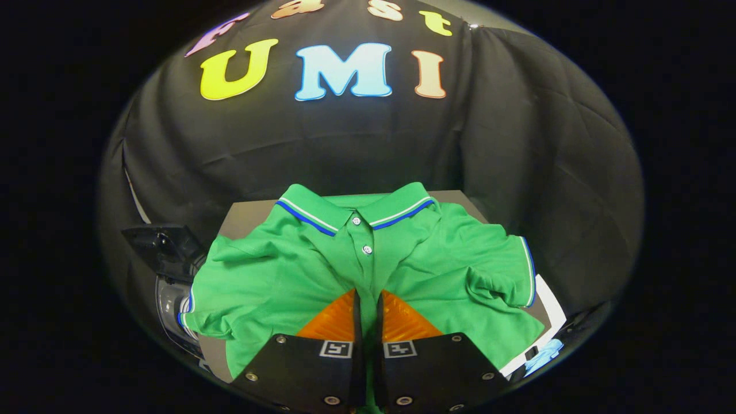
### the depth at point 367,110? Use a full sentence.
Point 367,110 sits 603 mm from the camera.

### How far does the grey table @ 247,215 lie from the point of view of this shot? Use a full sentence.
The grey table @ 247,215 sits 222 mm from the camera.

### Checking: how far is the green polo shirt @ 276,276 from my camera right now? Use a full sentence.
The green polo shirt @ 276,276 has a depth from the camera of 149 mm.

### How much distance separates the camera from point 428,230? Use a full sentence.
From the look of it, point 428,230 is 201 mm from the camera.

### So how much further back is point 411,95 than point 301,277, then? Use a full sentence.
The range offset of point 411,95 beyond point 301,277 is 441 mm.

### Tell me the depth offset from point 315,267 to point 441,160. Use a full sentence.
Along the optical axis, point 441,160 is offset behind point 315,267 by 689 mm.

### In the actual world, the grey table @ 247,215 is how far from point 428,230? Use a full sentence.
Between the grey table @ 247,215 and point 428,230, the distance is 238 mm.

